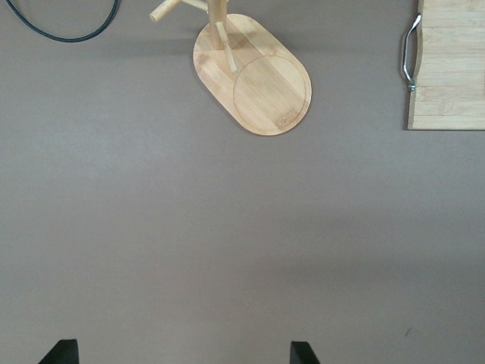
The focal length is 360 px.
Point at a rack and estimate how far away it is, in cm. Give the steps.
Pixel: (254, 75)
Endpoints: (206, 86), (264, 28)
Apparent size = sqrt((264 - 206)**2 + (86 - 28)**2) = 82 px
Actual size ~ 13.2 cm
Depth = focal length * actual size / apparent size = 360 * 13.2 / 82 = 58.0 cm
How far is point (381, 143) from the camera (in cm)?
60.5
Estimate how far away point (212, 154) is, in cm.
62.3
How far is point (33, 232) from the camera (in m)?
0.659
